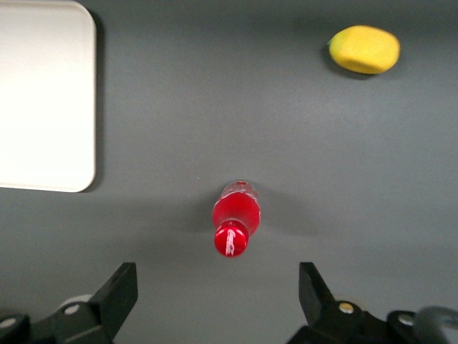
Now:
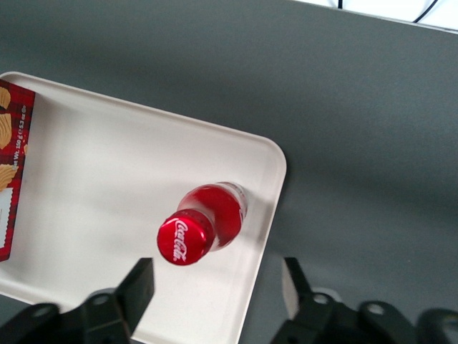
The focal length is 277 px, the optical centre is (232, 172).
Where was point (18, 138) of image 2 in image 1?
out of view
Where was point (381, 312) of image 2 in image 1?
on the gripper
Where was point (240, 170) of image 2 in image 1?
[64, 35]
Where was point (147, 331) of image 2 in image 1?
[29, 183]
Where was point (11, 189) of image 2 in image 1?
out of view
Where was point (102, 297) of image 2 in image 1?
on the gripper
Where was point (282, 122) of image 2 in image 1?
out of view
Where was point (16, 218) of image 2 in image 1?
out of view
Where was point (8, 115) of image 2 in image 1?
out of view
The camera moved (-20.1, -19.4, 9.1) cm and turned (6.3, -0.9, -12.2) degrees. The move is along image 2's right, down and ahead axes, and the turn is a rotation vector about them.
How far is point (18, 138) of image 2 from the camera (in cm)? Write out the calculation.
Match in image 1: out of view, so can't triangulate
Depth by eye ≈ 33.1 cm
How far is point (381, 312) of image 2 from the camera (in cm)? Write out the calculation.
Match in image 1: it moves with the camera, so can't triangulate
Depth by eye ≈ 9.1 cm
